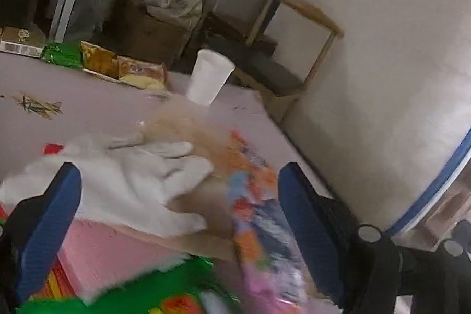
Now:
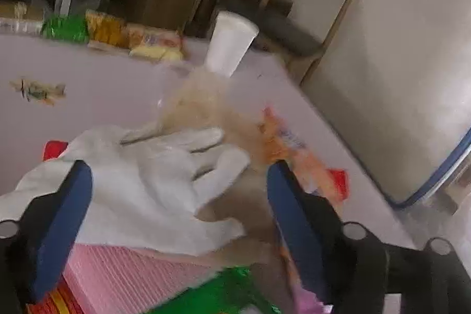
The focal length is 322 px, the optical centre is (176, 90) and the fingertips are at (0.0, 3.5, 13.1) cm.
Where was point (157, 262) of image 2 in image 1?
[131, 239]
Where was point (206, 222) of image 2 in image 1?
[173, 212]
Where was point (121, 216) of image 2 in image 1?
[105, 199]
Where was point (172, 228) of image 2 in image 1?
[144, 213]
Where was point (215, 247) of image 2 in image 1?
[180, 234]
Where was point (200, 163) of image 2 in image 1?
[170, 166]
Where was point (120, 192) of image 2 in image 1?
[105, 182]
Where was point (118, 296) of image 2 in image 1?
[98, 267]
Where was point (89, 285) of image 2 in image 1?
[75, 255]
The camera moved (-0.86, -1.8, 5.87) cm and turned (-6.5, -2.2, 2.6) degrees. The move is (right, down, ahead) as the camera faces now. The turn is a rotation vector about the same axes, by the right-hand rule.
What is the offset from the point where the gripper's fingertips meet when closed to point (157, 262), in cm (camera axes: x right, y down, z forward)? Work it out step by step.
Match in image 1: (131, 239)
Lens distortion: large, but it has little effect on this depth
Corrected for the turn = (131, 239) rotated by (6.5, 2.2, -2.6) degrees = (151, 198)
Shift in y = 198 − 262 = -64 px
Pixels from centre = 198 − 90 = 108 px
Depth = (focal length × move down − pixels from centre × move ahead) / shift = (322 × (-1.8) − 108 × 5.87) / (-64) = (-579.6 − 633.96) / (-64) = -1213.56 / (-64) = 19.0 cm
Right of the camera ≈ -1.2 cm
Down from the camera ≈ 11.3 cm
Offset = (right, down, depth) − fingertips = (-1.2, 11.3, 19.0) − (0.0, 3.5, 13.1) = (-1.2, 7.8, 5.9) cm
Would the fingertips close on that exact spot? no
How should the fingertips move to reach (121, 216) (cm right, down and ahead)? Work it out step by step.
Match in image 1: (105, 199)
Lens distortion: small
Corrected for the turn = (105, 199) rotated by (6.5, 2.2, -2.6) degrees = (124, 162)
Shift in y = 162 − 216 = -54 px
Pixels from centre = 162 − 90 = 72 px
Depth = (focal length × move down − pixels from centre × move ahead) / shift = (322 × (-1.8) − 72 × 5.87) / (-54) = (-579.6 − 422.64) / (-54) = -1002.24 / (-54) = 18.6 cm
Right of the camera ≈ -3.4 cm
Down from the camera ≈ 7.8 cm
Offset = (right, down, depth) − fingertips = (-3.4, 7.8, 18.6) − (0.0, 3.5, 13.1) = (-3.4, 4.3, 5.5) cm
Would the fingertips close on that exact spot? no
